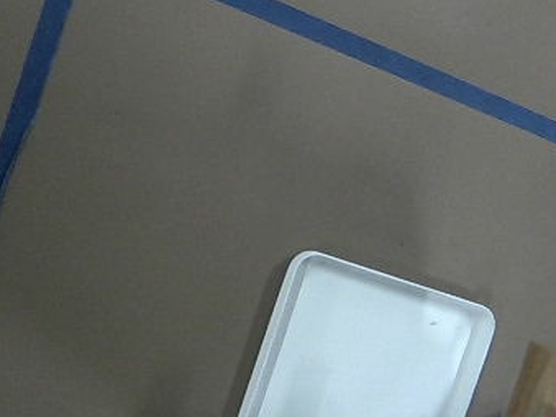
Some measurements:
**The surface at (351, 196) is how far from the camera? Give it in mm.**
The z-distance from the camera to the surface at (351, 196) is 346 millimetres.

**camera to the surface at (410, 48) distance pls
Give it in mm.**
In this image, the depth of the surface at (410, 48) is roughly 348 millimetres.

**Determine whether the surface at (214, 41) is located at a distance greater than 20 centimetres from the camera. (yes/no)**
yes

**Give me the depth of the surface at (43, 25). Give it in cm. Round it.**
Along the camera's viewing axis, the surface at (43, 25) is 30 centimetres out.

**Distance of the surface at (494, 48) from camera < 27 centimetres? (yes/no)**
no

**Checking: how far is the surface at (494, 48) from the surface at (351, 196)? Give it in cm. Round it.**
distance from the surface at (494, 48) to the surface at (351, 196) is roughly 10 centimetres

